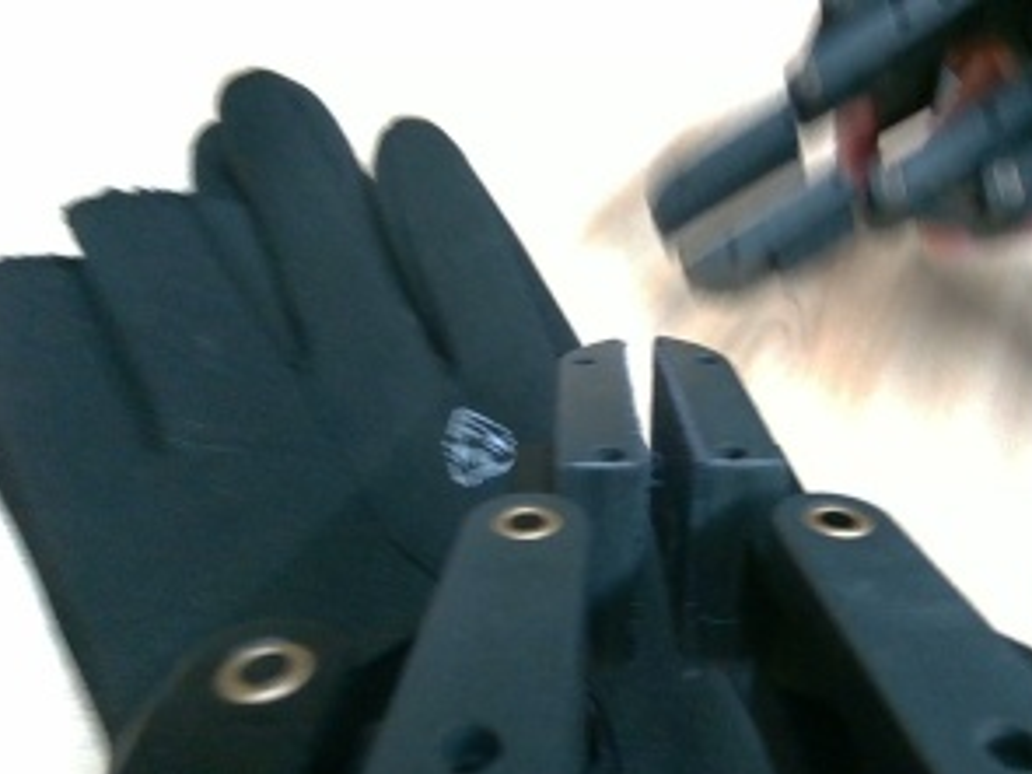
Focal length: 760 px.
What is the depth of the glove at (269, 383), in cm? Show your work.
Physical size ~ 12.0 cm
Endpoints: (11, 513), (524, 256)
Apparent size = sqrt((524 - 11)**2 + (513 - 256)**2) = 574 px
Depth = focal length * physical size / apparent size = 760 * 12.0 / 574 = 15.9 cm
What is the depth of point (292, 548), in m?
0.132
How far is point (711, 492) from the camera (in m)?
0.084
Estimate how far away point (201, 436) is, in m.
0.133
